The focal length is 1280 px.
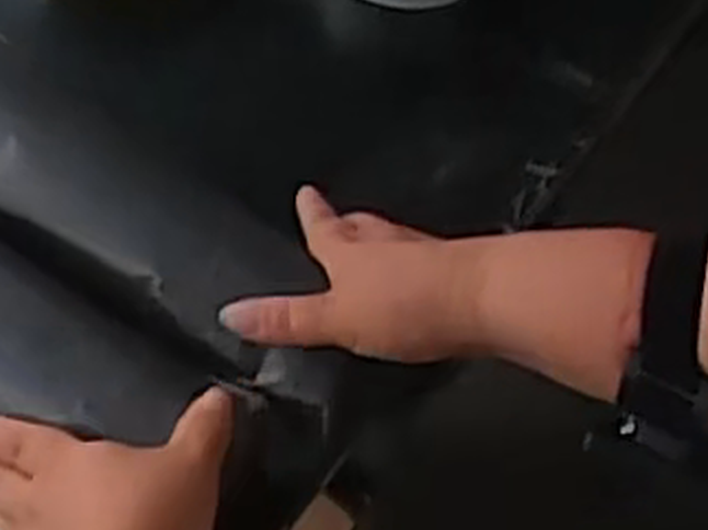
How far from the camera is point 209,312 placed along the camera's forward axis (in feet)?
2.015

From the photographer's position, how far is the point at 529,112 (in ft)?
2.792

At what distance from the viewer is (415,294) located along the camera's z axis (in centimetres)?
57.9

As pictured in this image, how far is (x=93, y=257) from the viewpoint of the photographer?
64.1 centimetres

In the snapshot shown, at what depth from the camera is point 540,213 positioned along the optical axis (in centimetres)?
82.0

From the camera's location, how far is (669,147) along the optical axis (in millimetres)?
828

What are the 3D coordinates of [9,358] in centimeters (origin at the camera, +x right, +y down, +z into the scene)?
(-16.3, 4.4, 59.4)

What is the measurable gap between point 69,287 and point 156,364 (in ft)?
0.214

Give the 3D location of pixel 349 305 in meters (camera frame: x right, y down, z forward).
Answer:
(-0.003, 0.018, 0.587)

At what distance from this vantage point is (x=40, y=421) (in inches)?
22.49

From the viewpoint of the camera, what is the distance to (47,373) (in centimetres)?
58.1

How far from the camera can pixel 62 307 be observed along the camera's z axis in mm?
610

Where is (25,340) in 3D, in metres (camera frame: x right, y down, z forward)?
(-0.156, 0.036, 0.594)
